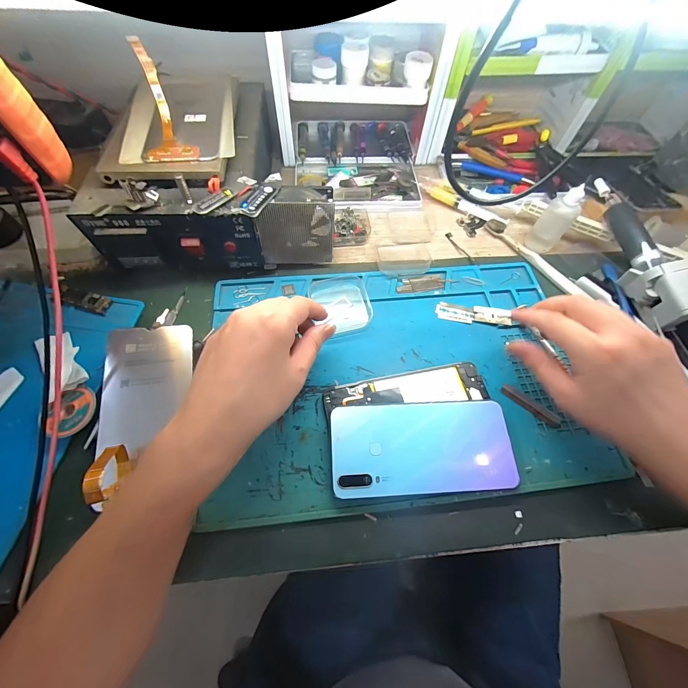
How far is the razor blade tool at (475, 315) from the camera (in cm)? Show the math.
Edges: (434, 310), (512, 319)
Physical span parallel to the image plane ≈ 8.6 cm
Span in the image = √((512 − 434)² + (319 − 310)²) = 79 px
Focal length ≈ 300 px
Distance from the camera = focal length × physical span / span in the image = 300 × 8.6 / 79 = 32.7 cm
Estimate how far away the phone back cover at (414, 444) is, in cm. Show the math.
Edges: (331, 455), (512, 445)
Physical span parallel to the image plane ≈ 15.4 cm
Span in the image = √((512 − 331)² + (455 − 445)²) = 181 px
Distance from the camera = focal length × physical span / span in the image = 300 × 15.4 / 181 = 25.5 cm
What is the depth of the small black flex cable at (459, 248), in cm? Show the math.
Edges: (446, 232), (474, 264)
Physical span parallel to the image plane ≈ 5.5 cm
Span in the image = √((474 − 446)² + (264 − 232)²) = 43 px
Distance from the camera = focal length × physical span / span in the image = 300 × 5.5 / 43 = 38.4 cm
